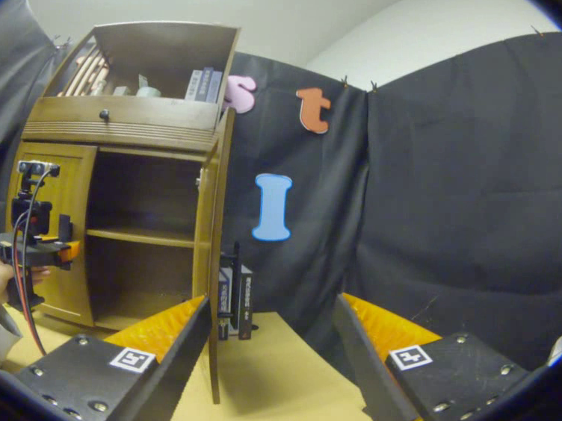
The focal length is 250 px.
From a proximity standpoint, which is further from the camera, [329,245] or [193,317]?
[329,245]

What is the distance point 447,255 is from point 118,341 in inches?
36.53

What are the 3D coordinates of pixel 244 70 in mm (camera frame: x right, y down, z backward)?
(-170, -764, -961)

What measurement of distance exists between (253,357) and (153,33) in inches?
49.47

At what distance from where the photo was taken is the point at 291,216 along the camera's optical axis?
1.046 metres

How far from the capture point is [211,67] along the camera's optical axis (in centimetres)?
76.3

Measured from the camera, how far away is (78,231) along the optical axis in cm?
40.5

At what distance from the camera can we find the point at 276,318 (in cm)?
89.1

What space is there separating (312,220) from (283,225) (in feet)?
0.459

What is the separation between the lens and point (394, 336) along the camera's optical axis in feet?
0.314

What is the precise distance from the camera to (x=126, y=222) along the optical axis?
71.2 centimetres

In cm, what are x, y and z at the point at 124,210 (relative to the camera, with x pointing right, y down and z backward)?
(-57.9, 0.8, -75.3)

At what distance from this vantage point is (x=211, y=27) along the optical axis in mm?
554

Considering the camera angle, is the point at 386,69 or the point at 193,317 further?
the point at 386,69

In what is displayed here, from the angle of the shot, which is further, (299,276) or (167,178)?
(299,276)

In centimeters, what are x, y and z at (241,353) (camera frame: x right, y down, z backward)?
(-11.4, 48.7, -59.1)

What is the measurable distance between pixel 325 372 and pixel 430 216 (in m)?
0.721

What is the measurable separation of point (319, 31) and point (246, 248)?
7.867 feet

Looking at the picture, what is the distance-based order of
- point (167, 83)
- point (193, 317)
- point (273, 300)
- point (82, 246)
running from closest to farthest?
point (193, 317), point (82, 246), point (167, 83), point (273, 300)

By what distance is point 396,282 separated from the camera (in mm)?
877

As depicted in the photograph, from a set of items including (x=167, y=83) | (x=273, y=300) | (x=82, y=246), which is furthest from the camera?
(x=273, y=300)

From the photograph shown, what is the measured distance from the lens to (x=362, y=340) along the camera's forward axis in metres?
0.099

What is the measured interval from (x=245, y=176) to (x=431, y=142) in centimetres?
81.2
